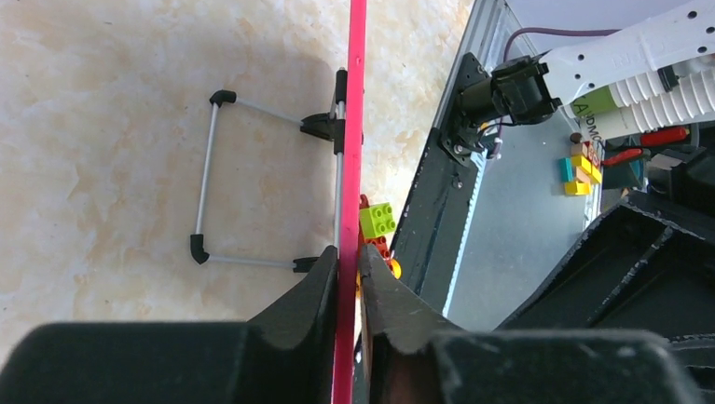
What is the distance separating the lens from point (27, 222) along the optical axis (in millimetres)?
265

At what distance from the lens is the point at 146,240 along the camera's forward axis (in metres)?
0.313

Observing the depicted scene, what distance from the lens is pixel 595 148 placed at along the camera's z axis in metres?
0.977

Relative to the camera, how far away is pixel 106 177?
300mm

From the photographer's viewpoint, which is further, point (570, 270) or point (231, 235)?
point (231, 235)

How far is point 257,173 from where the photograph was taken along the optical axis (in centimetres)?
38.6

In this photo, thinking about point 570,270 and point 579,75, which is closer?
point 570,270

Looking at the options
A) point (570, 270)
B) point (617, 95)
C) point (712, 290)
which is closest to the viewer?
point (712, 290)

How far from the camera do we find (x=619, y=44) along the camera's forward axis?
17.57 inches

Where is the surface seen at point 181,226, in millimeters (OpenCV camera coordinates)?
(-147, 21, 332)

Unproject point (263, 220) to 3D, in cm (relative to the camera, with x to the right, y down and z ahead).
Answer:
(-9.0, 1.7, 38.4)

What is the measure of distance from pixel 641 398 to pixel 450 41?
68.8cm

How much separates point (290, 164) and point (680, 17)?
1.378ft

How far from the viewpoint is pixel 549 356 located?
0.106 ft

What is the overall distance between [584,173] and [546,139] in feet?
0.466

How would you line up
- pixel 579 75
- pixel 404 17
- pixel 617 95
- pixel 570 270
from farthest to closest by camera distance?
pixel 617 95 > pixel 404 17 > pixel 579 75 > pixel 570 270

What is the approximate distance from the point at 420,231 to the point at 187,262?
0.995 feet

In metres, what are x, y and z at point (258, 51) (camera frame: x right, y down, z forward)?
(-0.100, -0.152, 0.403)

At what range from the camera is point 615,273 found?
0.513 feet

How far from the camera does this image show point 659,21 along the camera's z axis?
419 millimetres

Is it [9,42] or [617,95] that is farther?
[617,95]

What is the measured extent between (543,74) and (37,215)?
0.536 metres

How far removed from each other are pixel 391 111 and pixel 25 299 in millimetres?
420
